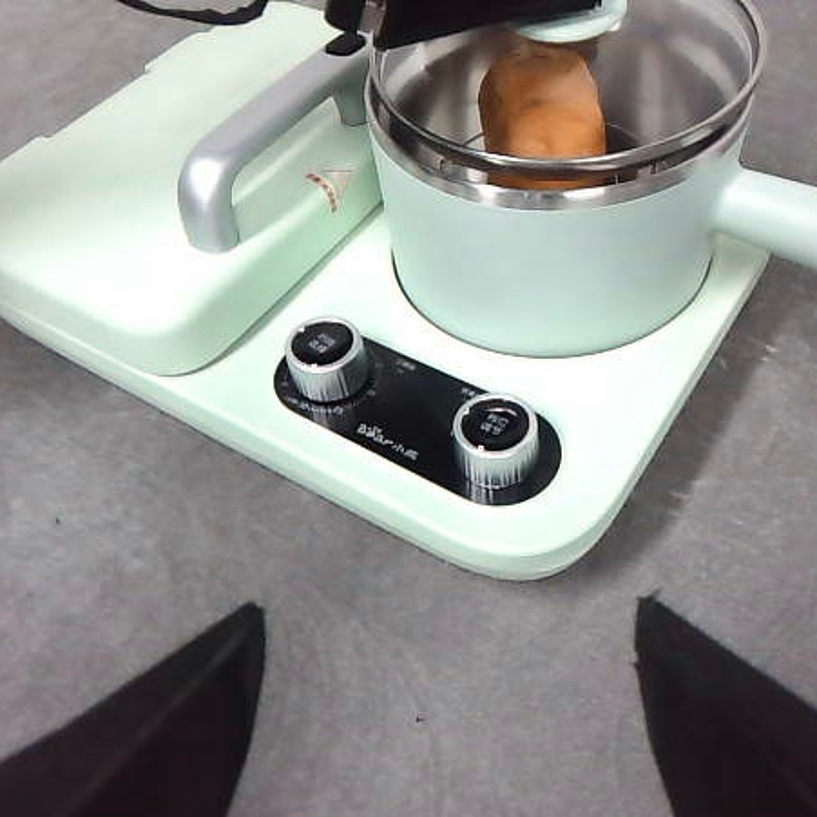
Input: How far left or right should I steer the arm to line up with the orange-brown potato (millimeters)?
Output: Around 37 millimetres right.
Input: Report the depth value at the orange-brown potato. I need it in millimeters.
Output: Approximately 330 millimetres.
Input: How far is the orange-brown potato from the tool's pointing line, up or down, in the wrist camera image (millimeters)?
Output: About 75 millimetres up.
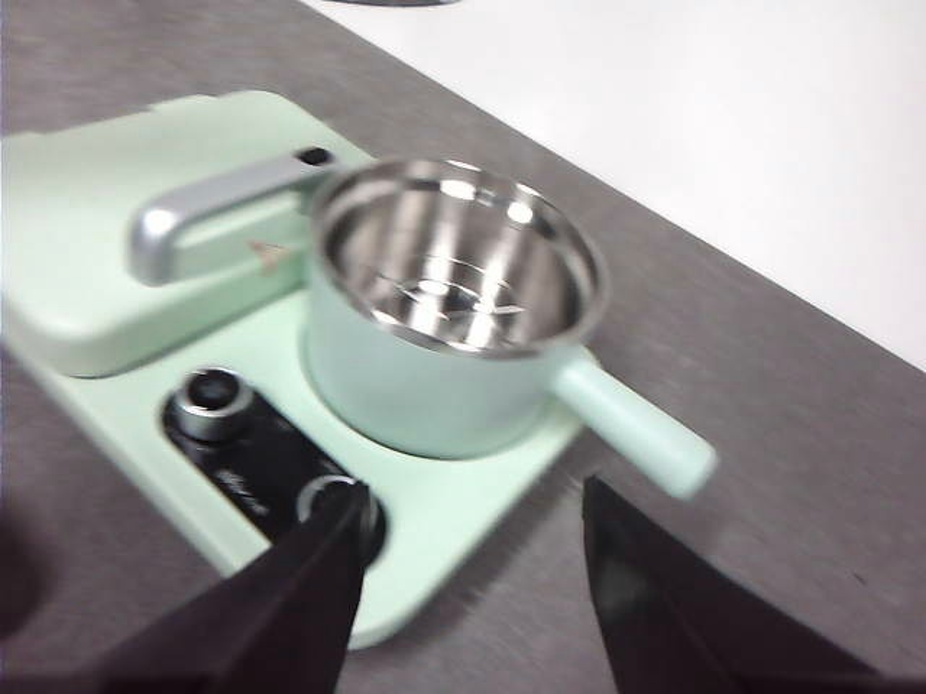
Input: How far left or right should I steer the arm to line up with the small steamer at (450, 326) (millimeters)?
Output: Around 15 millimetres left.
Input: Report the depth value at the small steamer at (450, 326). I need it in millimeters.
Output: Approximately 382 millimetres.
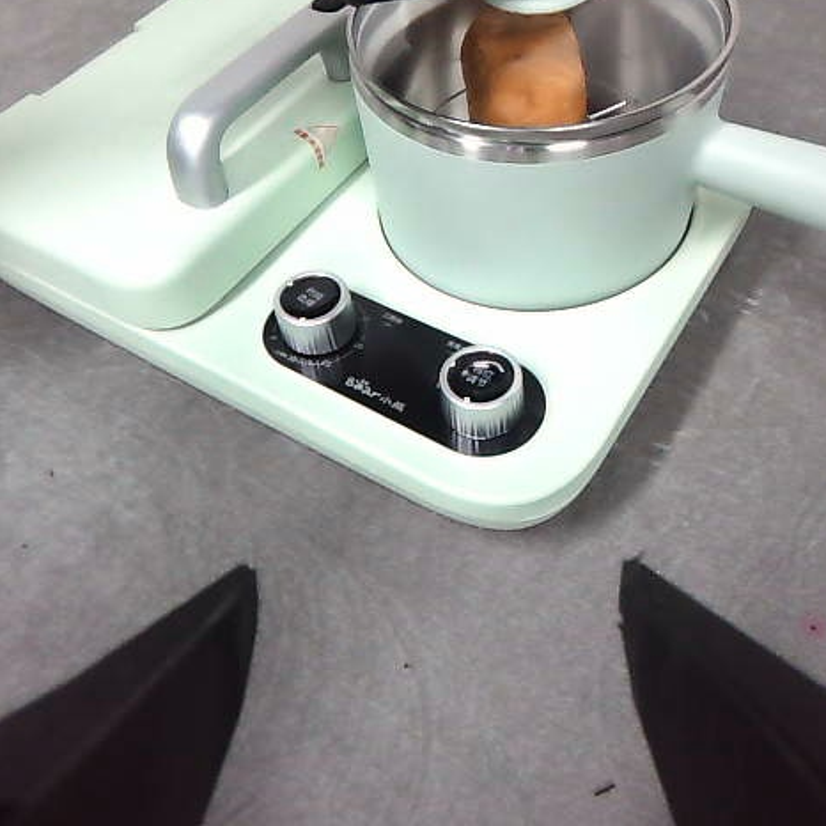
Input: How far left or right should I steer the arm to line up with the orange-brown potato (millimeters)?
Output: Around 36 millimetres right.
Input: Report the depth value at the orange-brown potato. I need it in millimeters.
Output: Approximately 326 millimetres.
